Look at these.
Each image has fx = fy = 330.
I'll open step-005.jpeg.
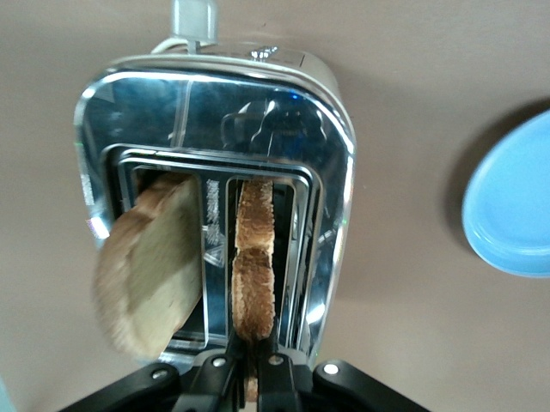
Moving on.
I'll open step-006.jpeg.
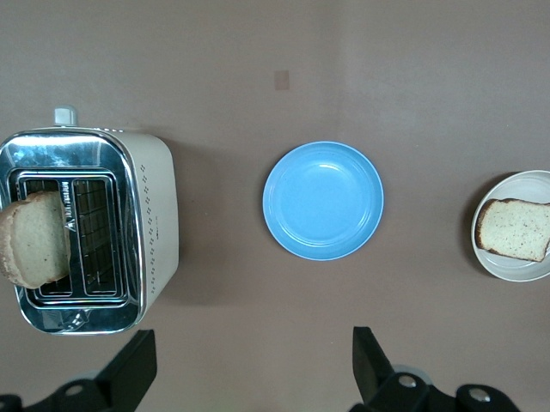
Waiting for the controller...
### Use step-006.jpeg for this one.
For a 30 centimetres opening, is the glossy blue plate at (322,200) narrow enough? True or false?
True.

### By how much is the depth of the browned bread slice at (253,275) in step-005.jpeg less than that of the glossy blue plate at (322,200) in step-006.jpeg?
43.2 centimetres.

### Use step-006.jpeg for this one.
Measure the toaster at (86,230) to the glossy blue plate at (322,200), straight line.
About 34.9 centimetres.

